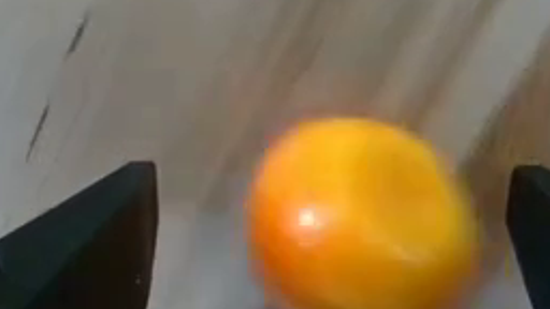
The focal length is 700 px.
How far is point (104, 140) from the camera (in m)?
0.118
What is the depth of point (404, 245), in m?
0.094
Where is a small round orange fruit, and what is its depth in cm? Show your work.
Position in the image: (362, 228)
Opposite edges: (250, 233), (480, 233)
Span in pixels = 480 − 250 = 230 px
Physical span ≈ 3.3 cm
Depth = focal length × physical span ÷ span in pixels = 700 × 3.3 ÷ 230 = 10.0 cm
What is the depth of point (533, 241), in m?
0.096
